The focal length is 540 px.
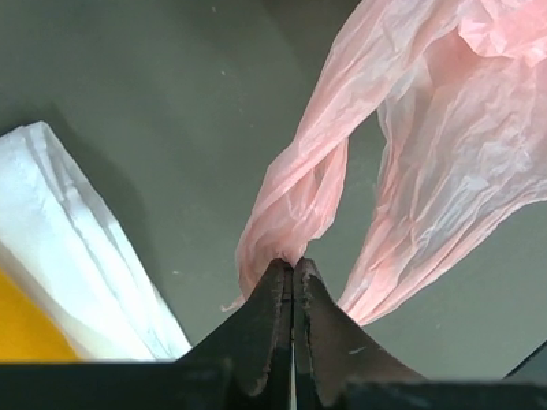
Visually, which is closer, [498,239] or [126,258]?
[126,258]

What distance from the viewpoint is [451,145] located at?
193 millimetres

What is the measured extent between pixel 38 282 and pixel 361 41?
14.6 centimetres

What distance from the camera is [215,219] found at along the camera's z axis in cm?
25.6

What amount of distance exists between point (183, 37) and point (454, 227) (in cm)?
14.0

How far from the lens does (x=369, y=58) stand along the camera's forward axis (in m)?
0.131

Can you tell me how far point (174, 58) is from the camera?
236mm

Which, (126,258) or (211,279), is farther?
(211,279)

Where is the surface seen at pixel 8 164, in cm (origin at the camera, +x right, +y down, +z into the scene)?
(-9.8, -1.5, 19.9)

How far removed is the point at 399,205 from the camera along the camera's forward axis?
0.185 metres

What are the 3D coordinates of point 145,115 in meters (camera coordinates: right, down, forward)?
(-0.056, -0.039, 0.236)

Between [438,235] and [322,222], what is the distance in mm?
66

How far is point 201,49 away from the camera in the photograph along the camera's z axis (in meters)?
0.239

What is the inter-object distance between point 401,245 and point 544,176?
0.237ft

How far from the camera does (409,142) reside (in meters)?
0.195

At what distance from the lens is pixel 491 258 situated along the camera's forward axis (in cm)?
31.6

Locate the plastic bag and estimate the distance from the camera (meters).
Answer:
(487,108), 0.199 meters

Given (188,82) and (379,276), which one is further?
(188,82)
